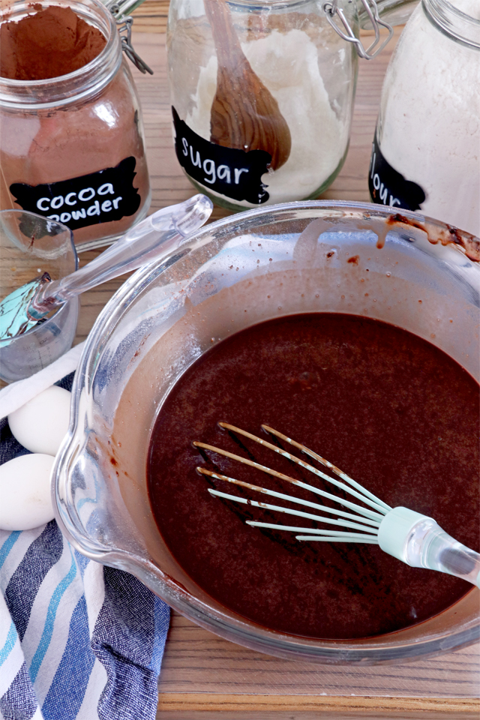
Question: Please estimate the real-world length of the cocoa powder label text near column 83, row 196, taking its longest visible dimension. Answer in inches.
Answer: 3.0 inches

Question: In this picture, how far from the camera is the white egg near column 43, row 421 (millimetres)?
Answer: 665 millimetres

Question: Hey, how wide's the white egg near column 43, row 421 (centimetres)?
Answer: 4.2 centimetres

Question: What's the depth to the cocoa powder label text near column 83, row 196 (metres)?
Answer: 0.699 metres

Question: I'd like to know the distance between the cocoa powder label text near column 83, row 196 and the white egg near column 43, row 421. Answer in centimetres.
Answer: 14.5 centimetres

